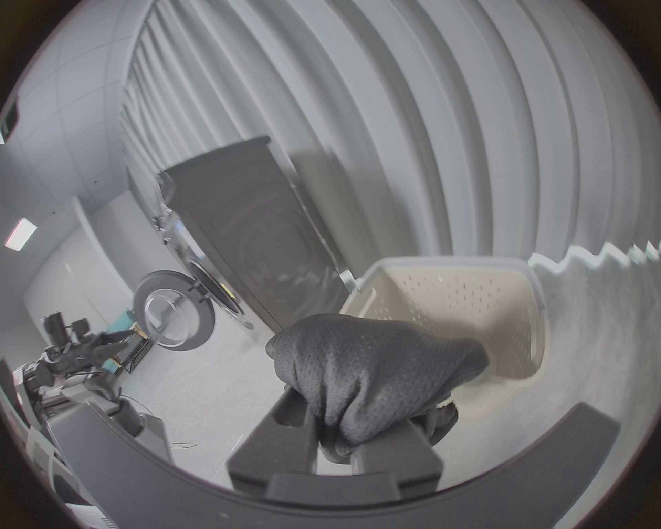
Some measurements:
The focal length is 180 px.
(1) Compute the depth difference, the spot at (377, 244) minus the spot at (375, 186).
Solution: 0.121 m
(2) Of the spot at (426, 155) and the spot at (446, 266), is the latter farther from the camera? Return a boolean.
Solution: False
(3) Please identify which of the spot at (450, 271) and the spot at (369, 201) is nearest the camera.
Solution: The spot at (450, 271)
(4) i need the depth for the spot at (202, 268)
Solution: 0.517 m
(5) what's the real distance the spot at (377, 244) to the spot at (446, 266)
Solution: 0.446 m
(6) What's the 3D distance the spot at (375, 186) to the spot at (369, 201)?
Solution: 0.069 m
